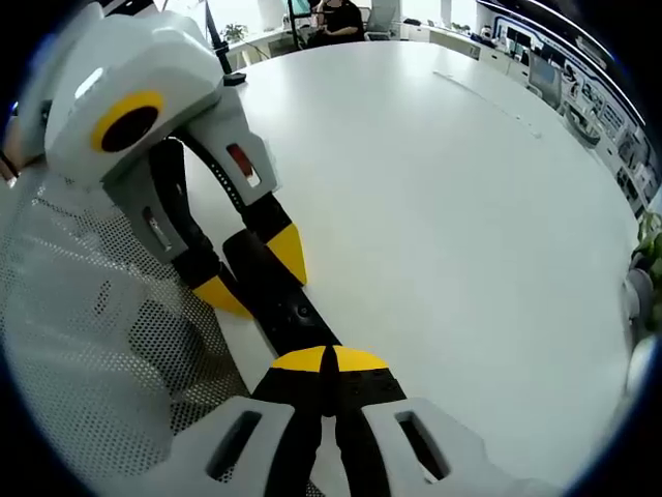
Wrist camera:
viewer distance to pixel (272, 89) (cm) ... 34.6
pixel (505, 186) z distance from camera (cm) ... 18.3
extra camera distance pixel (373, 308) compared to pixel (378, 359) (cm) ... 6.0
pixel (405, 118) camera distance (cm) ... 24.9
lens-to-pixel (451, 376) distance (cm) ... 11.6
Distance (pixel (373, 308), pixel (192, 175)) (cm) ... 27.2
line length pixel (272, 89) to pixel (378, 359) (cm) ... 47.4
